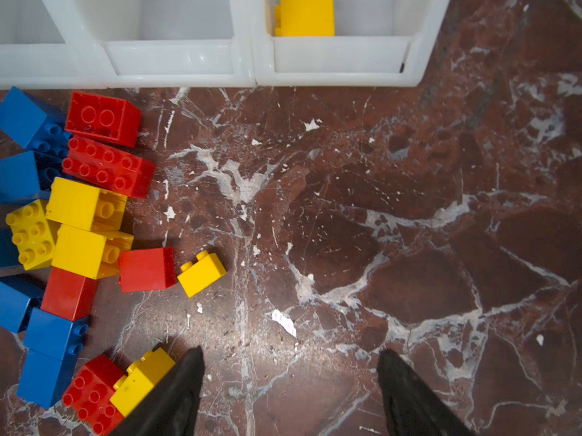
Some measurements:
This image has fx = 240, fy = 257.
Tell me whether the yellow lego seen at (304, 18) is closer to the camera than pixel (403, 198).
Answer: yes
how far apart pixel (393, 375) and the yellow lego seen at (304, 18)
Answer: approx. 20.8 centimeters
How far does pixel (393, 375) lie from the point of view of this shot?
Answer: approx. 7.8 centimeters
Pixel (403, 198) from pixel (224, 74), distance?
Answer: approx. 16.7 centimeters
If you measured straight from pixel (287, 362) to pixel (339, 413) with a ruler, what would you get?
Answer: approx. 5.7 centimeters
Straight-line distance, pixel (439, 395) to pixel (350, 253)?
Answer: approx. 12.7 centimeters
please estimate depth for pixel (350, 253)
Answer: approx. 20.6 centimeters
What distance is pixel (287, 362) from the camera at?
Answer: approx. 20.6 centimeters
